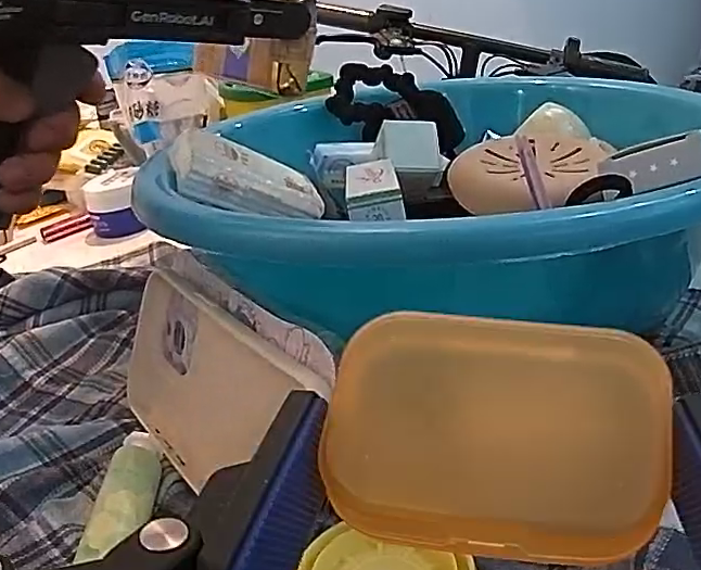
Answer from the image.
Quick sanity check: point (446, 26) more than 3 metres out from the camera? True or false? false
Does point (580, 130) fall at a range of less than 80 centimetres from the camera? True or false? true
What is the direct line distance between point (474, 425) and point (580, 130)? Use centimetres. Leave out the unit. 33.3
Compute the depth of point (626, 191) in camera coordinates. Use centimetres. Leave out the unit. 23.1
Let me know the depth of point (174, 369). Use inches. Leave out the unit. 11.7
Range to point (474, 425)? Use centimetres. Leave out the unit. 10.7
